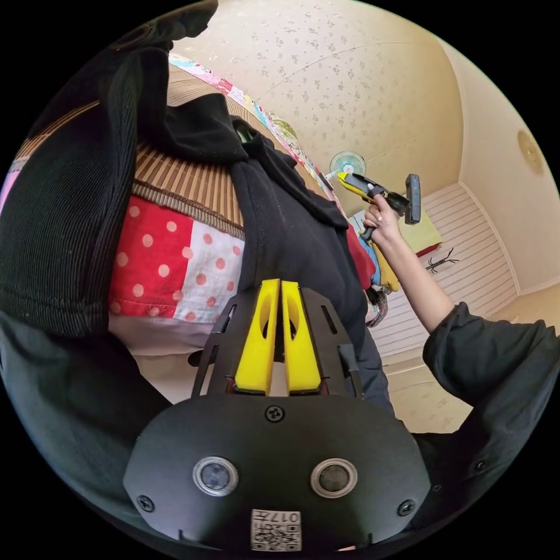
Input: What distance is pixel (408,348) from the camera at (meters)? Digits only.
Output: 2.57
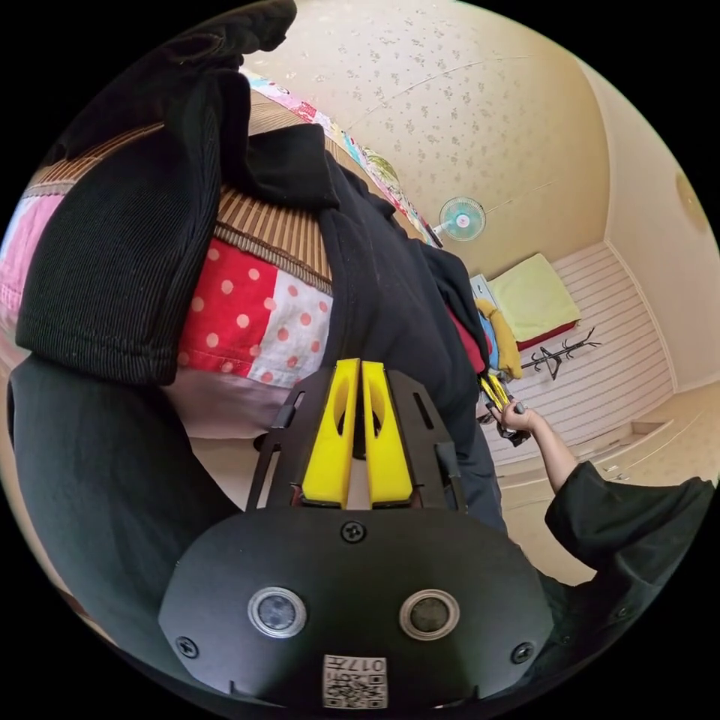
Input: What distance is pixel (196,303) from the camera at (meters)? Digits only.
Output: 0.13
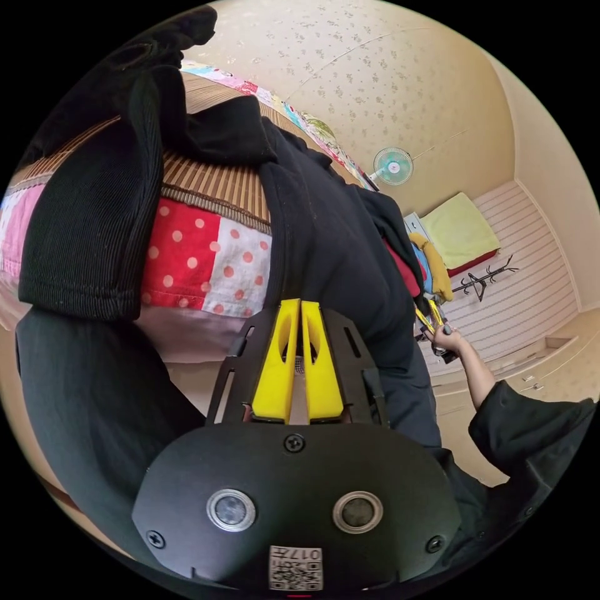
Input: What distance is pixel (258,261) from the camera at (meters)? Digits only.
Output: 0.21
